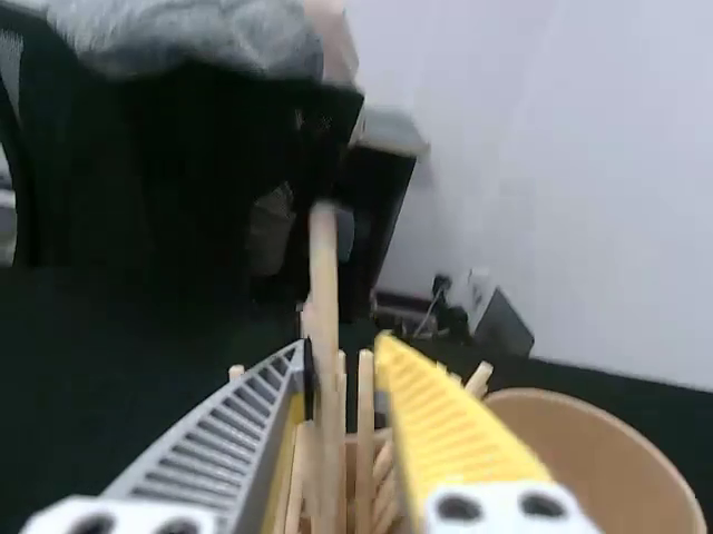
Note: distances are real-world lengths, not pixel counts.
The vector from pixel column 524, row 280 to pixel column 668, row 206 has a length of 47.7 cm.
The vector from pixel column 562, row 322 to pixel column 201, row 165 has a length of 93.6 cm.
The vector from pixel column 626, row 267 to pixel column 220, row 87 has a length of 86.4 cm.
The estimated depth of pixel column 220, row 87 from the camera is 51.0 cm.
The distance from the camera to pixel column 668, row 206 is 91.7 cm.
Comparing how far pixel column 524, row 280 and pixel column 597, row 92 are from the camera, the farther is pixel column 524, row 280.
